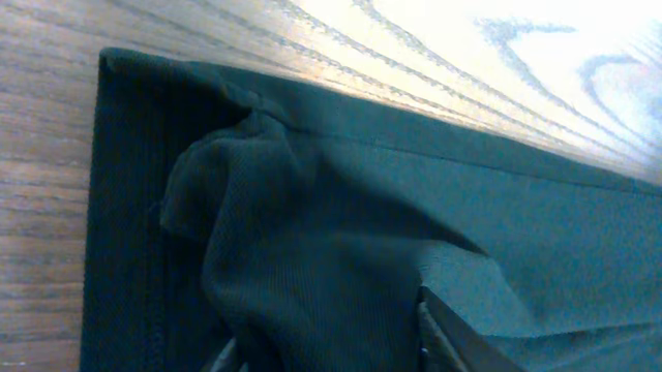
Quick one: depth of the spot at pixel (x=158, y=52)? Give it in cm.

approx. 11.2 cm

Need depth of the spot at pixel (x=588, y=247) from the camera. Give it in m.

approx. 0.203 m

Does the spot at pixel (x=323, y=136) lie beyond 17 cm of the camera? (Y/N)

N

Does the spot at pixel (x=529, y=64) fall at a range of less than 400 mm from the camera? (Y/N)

Y

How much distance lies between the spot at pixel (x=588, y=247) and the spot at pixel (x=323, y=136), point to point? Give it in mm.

approx. 183 mm

